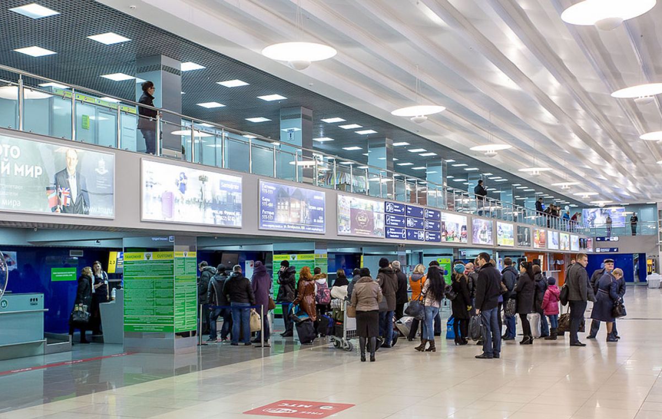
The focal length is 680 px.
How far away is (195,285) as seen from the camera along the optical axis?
12.6 metres

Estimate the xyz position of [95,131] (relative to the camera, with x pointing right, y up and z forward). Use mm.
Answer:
(-3419, 1129, 9874)

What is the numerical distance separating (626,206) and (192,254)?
164ft

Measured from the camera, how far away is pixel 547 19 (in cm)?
1250

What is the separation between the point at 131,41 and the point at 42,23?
1570 mm

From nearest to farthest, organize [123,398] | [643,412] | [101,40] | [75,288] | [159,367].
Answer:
[643,412]
[123,398]
[159,367]
[101,40]
[75,288]

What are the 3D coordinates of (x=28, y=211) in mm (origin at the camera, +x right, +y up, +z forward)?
(-3847, -21, 8655)

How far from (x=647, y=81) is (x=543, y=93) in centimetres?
258

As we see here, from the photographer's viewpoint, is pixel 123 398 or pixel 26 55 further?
pixel 26 55

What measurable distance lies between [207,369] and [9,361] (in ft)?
11.9

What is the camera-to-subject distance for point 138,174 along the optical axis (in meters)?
10.5

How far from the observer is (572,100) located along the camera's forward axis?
61.2ft

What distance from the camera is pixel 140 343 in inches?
491

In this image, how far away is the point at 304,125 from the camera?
1834cm

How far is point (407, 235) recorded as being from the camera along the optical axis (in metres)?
20.1

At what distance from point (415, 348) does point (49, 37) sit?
887 centimetres

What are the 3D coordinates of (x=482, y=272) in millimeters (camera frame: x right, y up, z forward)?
(2507, -1048, 11243)

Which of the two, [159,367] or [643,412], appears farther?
[159,367]

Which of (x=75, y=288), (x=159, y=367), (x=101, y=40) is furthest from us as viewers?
(x=75, y=288)

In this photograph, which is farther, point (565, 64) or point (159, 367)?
point (565, 64)

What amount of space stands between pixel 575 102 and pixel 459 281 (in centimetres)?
839

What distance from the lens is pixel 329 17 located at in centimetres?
1230

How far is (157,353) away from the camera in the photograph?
12.2 metres
